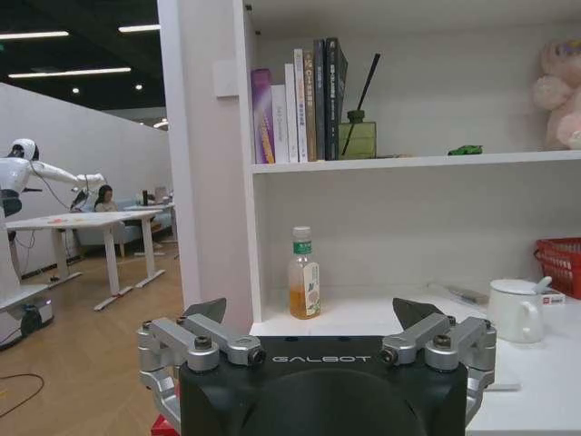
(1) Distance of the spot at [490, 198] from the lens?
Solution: Roughly 966 millimetres from the viewpoint.
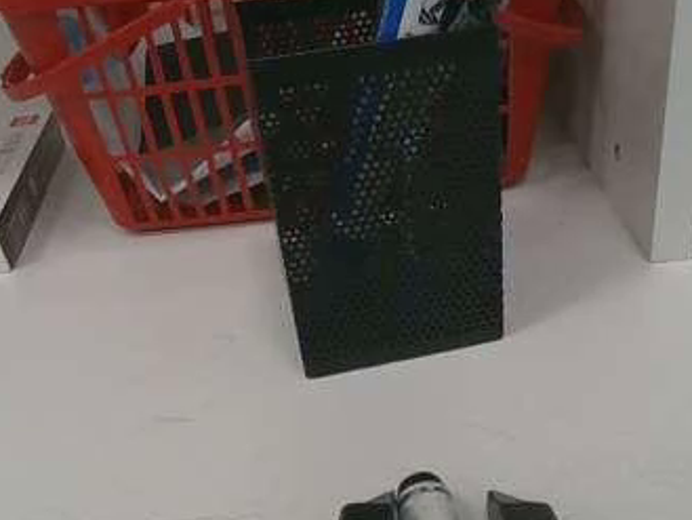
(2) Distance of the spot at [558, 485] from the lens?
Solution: Roughly 230 millimetres from the viewpoint.
